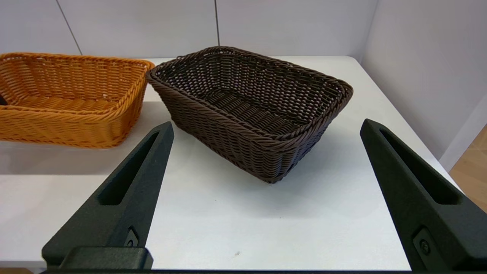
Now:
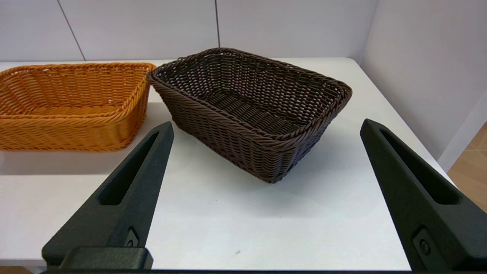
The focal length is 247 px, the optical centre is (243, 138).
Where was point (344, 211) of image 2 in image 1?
[344, 212]
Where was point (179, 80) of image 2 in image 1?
[178, 79]
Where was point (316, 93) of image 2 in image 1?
[317, 92]
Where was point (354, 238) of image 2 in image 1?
[354, 239]
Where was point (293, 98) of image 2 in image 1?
[293, 97]
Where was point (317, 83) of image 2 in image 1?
[318, 82]
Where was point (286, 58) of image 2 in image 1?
[286, 56]
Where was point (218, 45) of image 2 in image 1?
[218, 43]
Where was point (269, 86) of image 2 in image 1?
[269, 85]
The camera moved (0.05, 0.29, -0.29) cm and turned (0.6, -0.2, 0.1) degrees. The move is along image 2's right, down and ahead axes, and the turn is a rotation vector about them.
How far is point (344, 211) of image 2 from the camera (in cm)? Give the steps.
Same point in image 1: (344, 212)
Lens distortion: small
With the camera's turn undone = (344, 212) rotated by (-0.6, 0.2, -0.1) degrees = (345, 215)
Parallax in y = 215 - 211 = 4 px, too small to triangulate
Depth ≈ 30.1 cm
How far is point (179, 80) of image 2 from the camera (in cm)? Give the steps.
Same point in image 1: (178, 79)
Lens distortion: small
With the camera's turn undone = (178, 79) rotated by (-0.6, 0.2, -0.1) degrees = (179, 82)
Parallax in y = 82 - 80 = 2 px, too small to triangulate
Depth ≈ 45.3 cm
